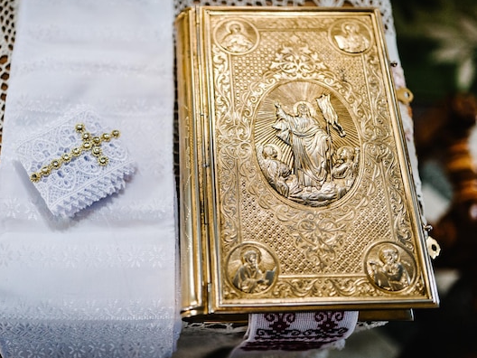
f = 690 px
The distance between the lens and the gold book cover is 68.2 centimetres.
Looking through the camera, the gold filigree ornament seen at (79,151) is about 67.8 centimetres away.
The direct distance between the gold filigree ornament seen at (79,151) and the book spine seen at (189,168) works out to 11.0 centimetres.
The book spine is at a depth of 68.6 centimetres.
The range from the camera to the lace patch is 67.5 centimetres.
A string stretched from the lace patch seen at (75,163) to the gold book cover seen at (294,167) would measure 21.6 centimetres.
The estimated depth of point (193,180) from the camera is 67.7 centimetres.
